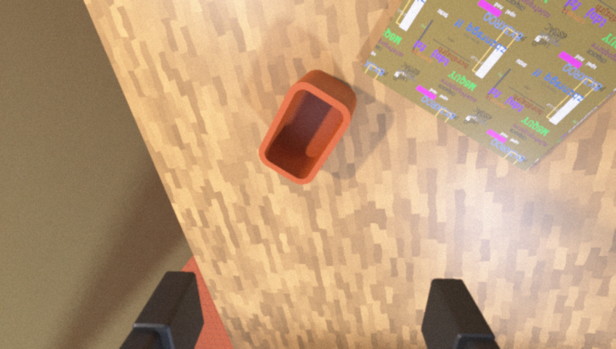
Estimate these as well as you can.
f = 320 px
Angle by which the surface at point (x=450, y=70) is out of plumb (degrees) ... 90°
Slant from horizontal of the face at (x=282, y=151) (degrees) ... 90°
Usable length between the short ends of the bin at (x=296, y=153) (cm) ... 7.2 cm
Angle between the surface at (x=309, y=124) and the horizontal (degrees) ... 0°
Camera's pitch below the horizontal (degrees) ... 59°
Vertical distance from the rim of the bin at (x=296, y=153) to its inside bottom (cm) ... 4.6 cm
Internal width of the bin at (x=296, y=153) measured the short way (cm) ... 4.3 cm
